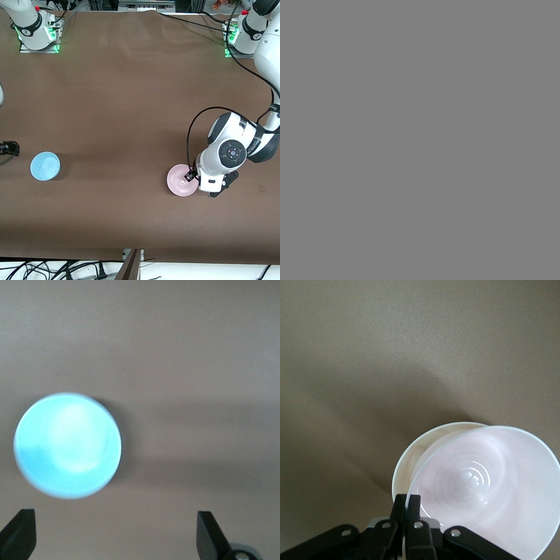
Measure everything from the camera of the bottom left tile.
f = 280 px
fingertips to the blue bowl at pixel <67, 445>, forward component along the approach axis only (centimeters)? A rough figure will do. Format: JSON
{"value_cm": 18}
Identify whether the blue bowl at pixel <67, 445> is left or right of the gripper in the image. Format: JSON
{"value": "left"}
